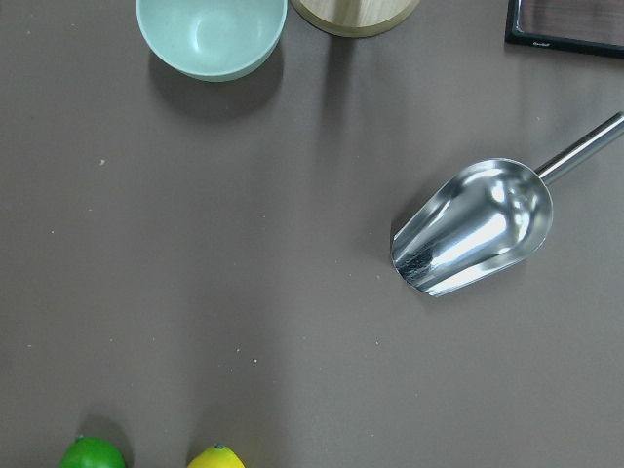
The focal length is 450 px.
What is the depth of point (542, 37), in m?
0.44
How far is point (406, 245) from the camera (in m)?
0.42
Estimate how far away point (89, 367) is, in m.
0.43
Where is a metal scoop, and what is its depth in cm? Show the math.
Location: (488, 218)
Edges: (495, 159), (535, 249)
Size in pixels = √((535 − 495)² + (249 − 159)²) = 98 px
Physical size ≈ 9.0 cm
Depth = focal length × physical size ÷ size in pixels = 450 × 9.0 ÷ 98 = 41.3 cm
